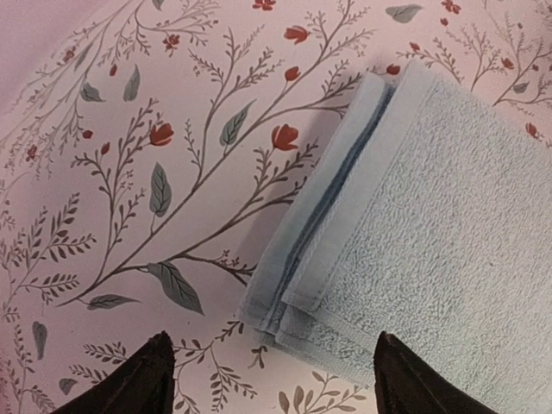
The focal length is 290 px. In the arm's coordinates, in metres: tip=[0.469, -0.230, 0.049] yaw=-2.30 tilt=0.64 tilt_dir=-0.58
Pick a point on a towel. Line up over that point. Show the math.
Towel: pixel (415, 233)
Where the gripper would land: (283, 327)
Error right in the image ≈ 0.064 m
Error up in the image ≈ 0.044 m
Image right, in the arm's axes = (cos(yaw), sin(yaw)) = (cos(-2.30), sin(-2.30)) = (-0.666, -0.746)
Image up, in the arm's axes = (-sin(yaw), cos(yaw)) = (0.746, -0.666)
Move = error right * image right + error up * image up = 0.064 * (-0.666, -0.746) + 0.044 * (0.746, -0.666) = (-0.010, -0.077) m
Goal = tip + move = (0.469, -0.230) + (-0.010, -0.077) = (0.459, -0.307) m
Distance to move = sqrt((-0.010)^2 + (-0.077)^2) = 0.078 m
Lined up before moving (within 0.02 m)? 0.078 >= 0.02, so no
